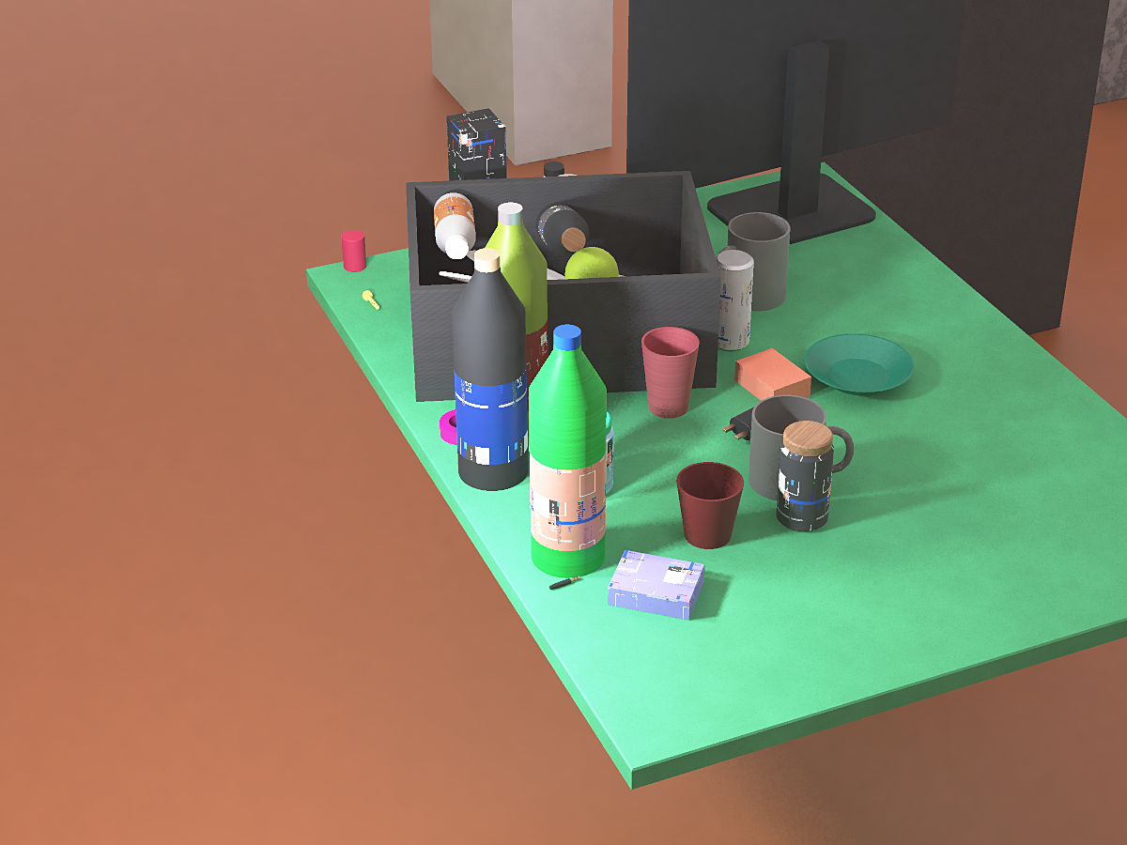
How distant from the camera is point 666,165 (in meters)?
2.964

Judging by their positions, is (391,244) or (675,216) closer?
(675,216)

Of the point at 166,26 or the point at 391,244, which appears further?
the point at 166,26

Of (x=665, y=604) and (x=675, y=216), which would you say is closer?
(x=665, y=604)

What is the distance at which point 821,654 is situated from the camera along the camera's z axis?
2.271m

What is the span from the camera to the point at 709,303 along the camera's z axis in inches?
104.30

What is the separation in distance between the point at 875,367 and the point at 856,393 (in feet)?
0.253

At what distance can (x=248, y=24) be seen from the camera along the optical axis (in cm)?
554.3

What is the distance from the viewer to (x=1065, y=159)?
3978 millimetres

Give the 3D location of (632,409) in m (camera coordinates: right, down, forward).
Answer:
(0.091, -0.017, 2.680)

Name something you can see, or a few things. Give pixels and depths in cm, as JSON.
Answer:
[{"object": "cup", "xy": [709, 502], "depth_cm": 237.8}, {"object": "bottle", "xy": [490, 378], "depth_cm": 243.8}]

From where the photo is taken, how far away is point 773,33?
2.934 metres

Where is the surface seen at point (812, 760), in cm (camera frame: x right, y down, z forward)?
(38.6, 52.3, 316.0)

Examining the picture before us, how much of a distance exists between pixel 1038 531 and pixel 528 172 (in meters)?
2.549

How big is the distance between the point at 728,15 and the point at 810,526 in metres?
0.825

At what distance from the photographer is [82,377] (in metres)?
4.077

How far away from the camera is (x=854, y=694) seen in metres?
2.216

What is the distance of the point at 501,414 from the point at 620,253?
53.7 centimetres
